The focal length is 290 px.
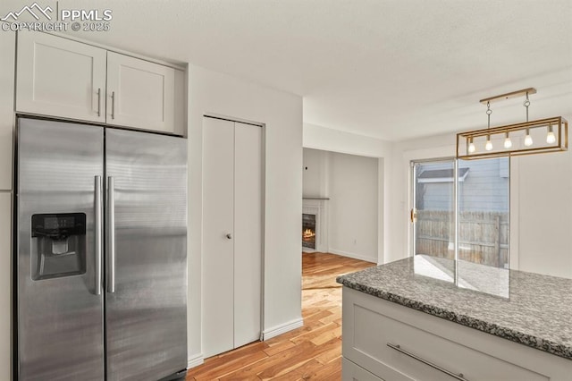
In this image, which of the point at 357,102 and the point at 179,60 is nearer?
the point at 179,60

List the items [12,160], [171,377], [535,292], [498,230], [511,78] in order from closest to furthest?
[535,292], [12,160], [171,377], [511,78], [498,230]

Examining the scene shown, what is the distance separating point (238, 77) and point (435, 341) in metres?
2.30

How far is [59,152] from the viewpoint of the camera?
1.65 m

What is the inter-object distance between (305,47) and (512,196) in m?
3.71

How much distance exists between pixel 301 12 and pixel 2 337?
95.6 inches

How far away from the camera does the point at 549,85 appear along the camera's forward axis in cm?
258

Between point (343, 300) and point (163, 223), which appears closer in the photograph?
point (343, 300)

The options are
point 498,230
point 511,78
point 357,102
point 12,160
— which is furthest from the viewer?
point 498,230

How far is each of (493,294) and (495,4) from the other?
1428 millimetres

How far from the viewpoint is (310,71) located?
93.9 inches

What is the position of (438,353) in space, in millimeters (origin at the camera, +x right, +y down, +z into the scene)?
(577, 617, 1106)

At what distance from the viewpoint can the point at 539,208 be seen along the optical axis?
3719 mm

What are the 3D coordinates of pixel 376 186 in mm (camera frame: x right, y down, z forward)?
(1847, -82, 5953)

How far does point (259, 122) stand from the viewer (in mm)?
2695

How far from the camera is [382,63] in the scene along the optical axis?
2.22 meters

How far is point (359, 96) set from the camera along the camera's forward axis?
297cm

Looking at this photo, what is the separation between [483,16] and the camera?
1594 millimetres

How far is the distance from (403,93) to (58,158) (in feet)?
9.28

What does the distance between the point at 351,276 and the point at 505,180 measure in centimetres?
387

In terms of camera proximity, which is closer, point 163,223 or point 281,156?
point 163,223

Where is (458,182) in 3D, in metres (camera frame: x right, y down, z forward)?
(2.76, -0.12, 4.70)

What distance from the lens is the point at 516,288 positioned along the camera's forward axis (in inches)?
53.3
